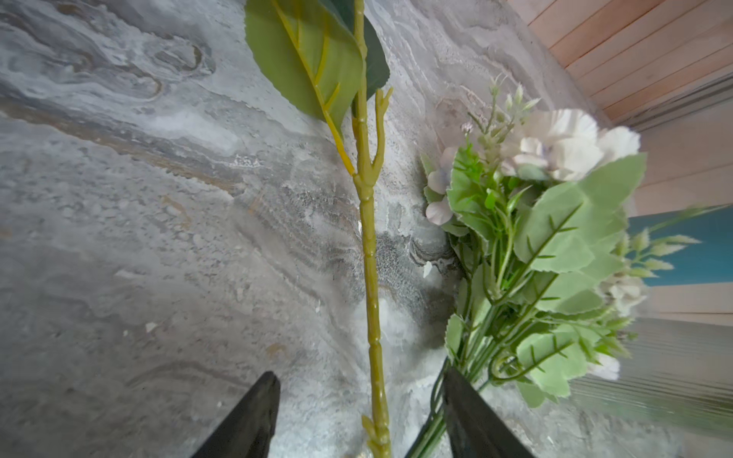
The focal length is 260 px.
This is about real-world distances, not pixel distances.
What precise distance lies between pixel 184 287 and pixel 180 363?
1.14 inches

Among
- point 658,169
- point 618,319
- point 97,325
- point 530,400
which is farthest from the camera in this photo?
point 658,169

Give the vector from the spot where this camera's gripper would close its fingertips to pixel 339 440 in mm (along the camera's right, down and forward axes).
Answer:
(-10, 49, 40)

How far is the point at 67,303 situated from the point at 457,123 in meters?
0.276

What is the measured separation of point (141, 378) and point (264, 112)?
12.9 cm

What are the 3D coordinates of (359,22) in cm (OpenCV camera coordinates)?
(0.0, -11.5, 14.7)

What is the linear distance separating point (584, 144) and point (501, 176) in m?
0.039

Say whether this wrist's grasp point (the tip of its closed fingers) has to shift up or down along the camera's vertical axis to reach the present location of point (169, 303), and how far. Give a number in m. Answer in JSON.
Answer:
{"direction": "up", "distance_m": 0.025}

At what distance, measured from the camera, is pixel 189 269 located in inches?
4.45

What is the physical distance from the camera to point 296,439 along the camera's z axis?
0.123 meters

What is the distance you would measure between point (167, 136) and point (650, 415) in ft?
1.159

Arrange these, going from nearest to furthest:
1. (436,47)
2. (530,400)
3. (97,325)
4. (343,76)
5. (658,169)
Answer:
1. (97,325)
2. (343,76)
3. (530,400)
4. (436,47)
5. (658,169)

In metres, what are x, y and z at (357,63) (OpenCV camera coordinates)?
(-0.001, -0.080, 0.127)

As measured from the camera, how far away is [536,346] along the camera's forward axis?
16.4 cm

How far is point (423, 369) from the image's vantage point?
6.74 inches

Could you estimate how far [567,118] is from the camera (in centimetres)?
12.5

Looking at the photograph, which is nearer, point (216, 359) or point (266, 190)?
point (216, 359)

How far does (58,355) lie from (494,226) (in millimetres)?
199

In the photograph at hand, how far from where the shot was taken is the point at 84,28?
10.8cm

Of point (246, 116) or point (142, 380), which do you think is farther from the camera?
point (246, 116)

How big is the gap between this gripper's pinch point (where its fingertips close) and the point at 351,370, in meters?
0.054

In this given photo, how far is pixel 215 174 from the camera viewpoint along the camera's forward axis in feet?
0.410

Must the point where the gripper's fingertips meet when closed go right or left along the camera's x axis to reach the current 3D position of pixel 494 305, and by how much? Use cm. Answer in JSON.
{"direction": "right", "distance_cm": 8.0}

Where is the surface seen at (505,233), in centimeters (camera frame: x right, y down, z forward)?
(8.5, -0.2, 14.8)

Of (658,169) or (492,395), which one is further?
(658,169)

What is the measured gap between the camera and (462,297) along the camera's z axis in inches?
7.12

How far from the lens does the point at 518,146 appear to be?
137 mm
